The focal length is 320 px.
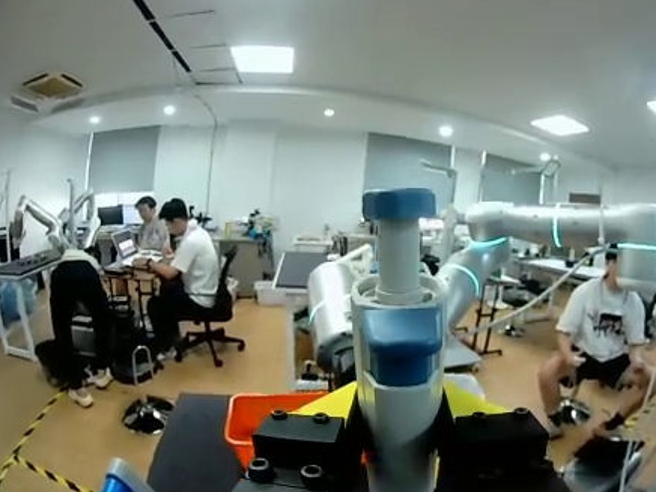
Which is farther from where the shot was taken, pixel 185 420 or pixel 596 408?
pixel 596 408

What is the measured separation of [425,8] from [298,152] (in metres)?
3.705

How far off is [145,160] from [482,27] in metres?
5.312

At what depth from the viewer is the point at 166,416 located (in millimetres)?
1577

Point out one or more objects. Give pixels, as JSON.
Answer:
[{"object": "white-and-blue pipette", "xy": [397, 385]}]

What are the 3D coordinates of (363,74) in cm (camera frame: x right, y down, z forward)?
(29.3, -183.9, 306.3)

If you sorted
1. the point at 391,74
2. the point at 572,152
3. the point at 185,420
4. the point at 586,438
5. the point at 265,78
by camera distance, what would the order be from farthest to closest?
the point at 572,152, the point at 265,78, the point at 391,74, the point at 586,438, the point at 185,420

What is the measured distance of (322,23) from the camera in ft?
6.745

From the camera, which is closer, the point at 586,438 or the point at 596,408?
the point at 586,438

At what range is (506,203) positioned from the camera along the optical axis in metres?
0.684

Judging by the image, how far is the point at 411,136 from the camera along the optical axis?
17.480 ft

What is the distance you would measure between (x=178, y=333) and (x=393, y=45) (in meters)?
2.996

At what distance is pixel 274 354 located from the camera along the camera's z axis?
2512mm

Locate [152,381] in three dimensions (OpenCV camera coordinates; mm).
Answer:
(-1326, 922, 1920)

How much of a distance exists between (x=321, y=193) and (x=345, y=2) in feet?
12.213

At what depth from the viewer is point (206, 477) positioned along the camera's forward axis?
1.456 feet

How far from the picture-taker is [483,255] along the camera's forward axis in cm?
68.9

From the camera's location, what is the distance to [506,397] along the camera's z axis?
5.900ft
